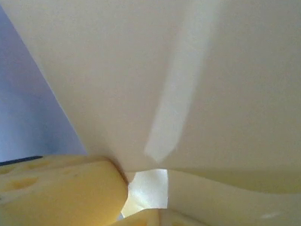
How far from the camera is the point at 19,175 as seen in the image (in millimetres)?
101

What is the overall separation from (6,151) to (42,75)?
0.118 meters

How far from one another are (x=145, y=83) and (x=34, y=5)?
4.9 cm

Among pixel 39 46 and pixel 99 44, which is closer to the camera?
pixel 99 44

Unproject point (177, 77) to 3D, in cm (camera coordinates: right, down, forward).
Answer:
(0.6, -0.8, 6.4)

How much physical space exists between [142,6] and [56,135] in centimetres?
8.2

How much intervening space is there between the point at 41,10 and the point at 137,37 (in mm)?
42

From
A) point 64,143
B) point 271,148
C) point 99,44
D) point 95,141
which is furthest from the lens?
point 64,143

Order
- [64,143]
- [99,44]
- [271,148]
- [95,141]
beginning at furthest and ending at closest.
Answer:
[64,143], [95,141], [99,44], [271,148]

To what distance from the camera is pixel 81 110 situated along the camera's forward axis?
0.100 metres

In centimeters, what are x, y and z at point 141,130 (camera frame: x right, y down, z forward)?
(-0.2, 0.5, 8.1)

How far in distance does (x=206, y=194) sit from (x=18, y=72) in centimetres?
9.8

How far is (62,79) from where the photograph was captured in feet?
0.334

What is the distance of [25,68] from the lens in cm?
12.1

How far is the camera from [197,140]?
68 millimetres

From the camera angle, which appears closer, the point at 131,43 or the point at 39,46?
the point at 131,43

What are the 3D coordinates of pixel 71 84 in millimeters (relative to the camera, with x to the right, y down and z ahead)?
(-26, -9, 98)

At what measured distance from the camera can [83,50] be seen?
85 mm

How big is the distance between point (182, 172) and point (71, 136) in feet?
0.189

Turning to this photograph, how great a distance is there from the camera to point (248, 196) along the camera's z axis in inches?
2.51

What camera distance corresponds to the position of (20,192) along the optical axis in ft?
0.272

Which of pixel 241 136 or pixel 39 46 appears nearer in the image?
pixel 241 136

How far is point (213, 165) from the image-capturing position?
2.66 inches
